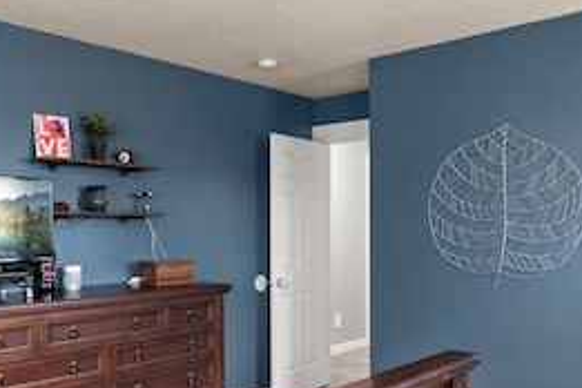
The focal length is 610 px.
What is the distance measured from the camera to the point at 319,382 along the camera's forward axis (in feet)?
16.7

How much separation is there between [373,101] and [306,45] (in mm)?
665

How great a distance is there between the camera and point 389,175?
4258mm

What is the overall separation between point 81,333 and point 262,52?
2.14m

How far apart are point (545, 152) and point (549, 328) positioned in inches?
39.1

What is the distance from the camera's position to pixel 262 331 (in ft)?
15.9

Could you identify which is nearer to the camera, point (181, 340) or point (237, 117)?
point (181, 340)

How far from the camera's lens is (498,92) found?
3875mm

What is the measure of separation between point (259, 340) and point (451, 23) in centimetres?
267

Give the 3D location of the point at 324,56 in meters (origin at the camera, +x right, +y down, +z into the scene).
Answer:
(0.19, -0.89, 4.25)

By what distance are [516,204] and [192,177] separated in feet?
6.95

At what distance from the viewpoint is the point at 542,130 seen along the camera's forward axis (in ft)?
12.2

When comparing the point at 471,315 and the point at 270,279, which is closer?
the point at 471,315

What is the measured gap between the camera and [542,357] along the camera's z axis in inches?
141

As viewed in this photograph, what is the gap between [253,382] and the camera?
4736 mm

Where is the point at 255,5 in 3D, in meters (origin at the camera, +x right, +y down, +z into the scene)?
(-0.21, -0.95, 3.25)

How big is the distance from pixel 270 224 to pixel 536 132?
1.96 meters

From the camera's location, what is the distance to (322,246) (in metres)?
5.28

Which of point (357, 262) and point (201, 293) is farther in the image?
point (357, 262)

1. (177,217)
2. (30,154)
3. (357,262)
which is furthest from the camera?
(357,262)

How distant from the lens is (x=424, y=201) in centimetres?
409

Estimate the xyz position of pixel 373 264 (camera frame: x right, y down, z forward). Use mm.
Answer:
(539, 498, 4254)

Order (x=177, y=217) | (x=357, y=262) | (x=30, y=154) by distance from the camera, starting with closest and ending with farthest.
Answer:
(x=30, y=154)
(x=177, y=217)
(x=357, y=262)
